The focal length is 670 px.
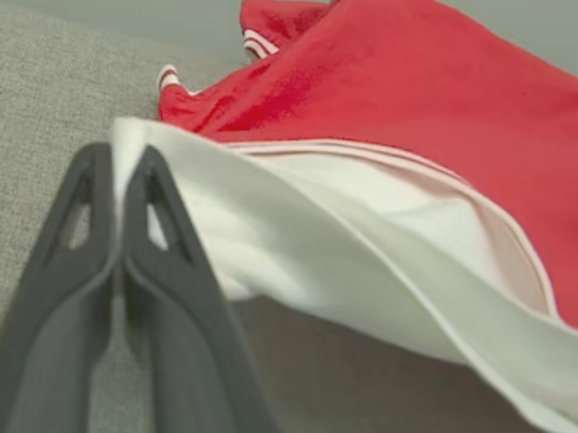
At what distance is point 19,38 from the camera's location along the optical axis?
249 millimetres

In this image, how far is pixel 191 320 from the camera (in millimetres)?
75

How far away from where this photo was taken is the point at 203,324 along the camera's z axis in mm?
75

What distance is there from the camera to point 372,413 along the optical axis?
183 millimetres
